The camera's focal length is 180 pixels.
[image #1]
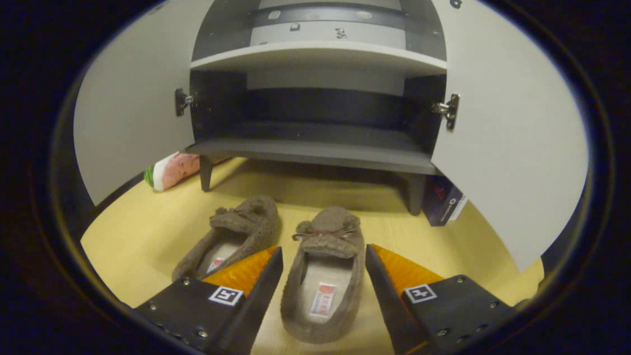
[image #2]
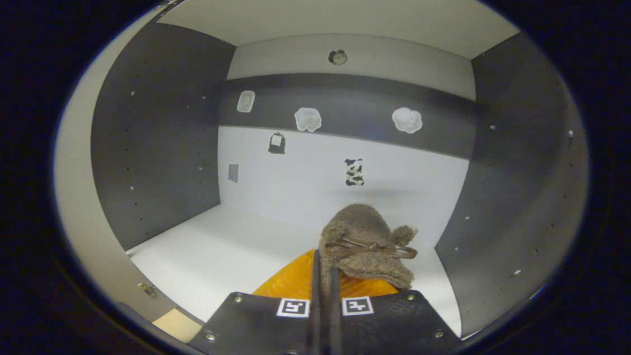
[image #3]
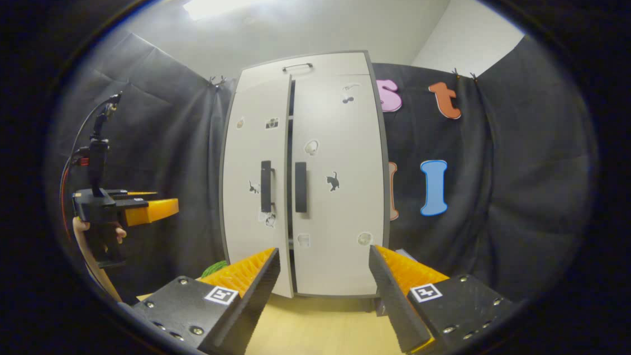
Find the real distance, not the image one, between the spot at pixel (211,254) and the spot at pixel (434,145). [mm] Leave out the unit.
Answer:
1465
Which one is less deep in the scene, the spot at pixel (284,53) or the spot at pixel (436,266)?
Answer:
spot at pixel (436,266)
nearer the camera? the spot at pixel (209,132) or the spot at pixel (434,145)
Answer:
spot at pixel (434,145)
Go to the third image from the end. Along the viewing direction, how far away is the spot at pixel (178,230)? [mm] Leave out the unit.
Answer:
252
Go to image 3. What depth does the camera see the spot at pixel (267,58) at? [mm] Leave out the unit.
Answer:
1621
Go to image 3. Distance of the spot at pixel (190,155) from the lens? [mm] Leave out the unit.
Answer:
878
